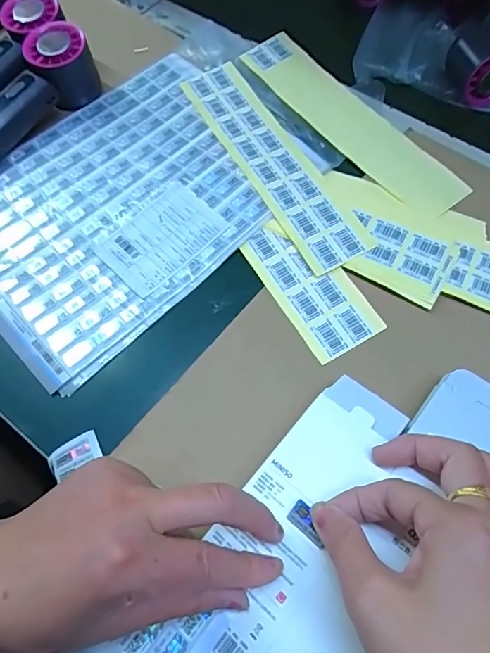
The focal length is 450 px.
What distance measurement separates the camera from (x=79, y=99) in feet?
1.477

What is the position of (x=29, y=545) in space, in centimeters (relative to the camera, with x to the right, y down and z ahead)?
(-10.2, 10.4, 21.4)

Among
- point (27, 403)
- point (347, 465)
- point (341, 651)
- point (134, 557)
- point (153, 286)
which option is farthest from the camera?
point (153, 286)

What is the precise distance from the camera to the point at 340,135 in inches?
17.26

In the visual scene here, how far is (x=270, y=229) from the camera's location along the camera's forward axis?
0.387 m

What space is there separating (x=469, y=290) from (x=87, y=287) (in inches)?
12.05

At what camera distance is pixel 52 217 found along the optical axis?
15.57 inches

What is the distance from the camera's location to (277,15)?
647 millimetres

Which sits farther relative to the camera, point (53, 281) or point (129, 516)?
point (53, 281)

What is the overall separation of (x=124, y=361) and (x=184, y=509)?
0.506 ft

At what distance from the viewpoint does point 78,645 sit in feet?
0.692

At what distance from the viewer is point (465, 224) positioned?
38.7 cm

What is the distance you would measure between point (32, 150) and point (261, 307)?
0.270 metres

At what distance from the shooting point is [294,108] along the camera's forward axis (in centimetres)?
45.8

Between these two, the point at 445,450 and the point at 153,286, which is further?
the point at 153,286

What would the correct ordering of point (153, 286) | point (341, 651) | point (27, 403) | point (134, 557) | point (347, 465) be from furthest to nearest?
point (153, 286), point (27, 403), point (347, 465), point (341, 651), point (134, 557)

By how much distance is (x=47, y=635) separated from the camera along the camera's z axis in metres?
0.201

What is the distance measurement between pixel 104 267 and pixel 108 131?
6.06 inches

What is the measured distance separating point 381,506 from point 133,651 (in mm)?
151

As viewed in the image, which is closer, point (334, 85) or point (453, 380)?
point (453, 380)

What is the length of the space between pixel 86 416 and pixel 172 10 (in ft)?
1.564

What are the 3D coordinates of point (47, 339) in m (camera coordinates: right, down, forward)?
(-0.152, 0.010, 0.347)

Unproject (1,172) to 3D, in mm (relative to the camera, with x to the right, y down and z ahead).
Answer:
(-223, -141, 413)
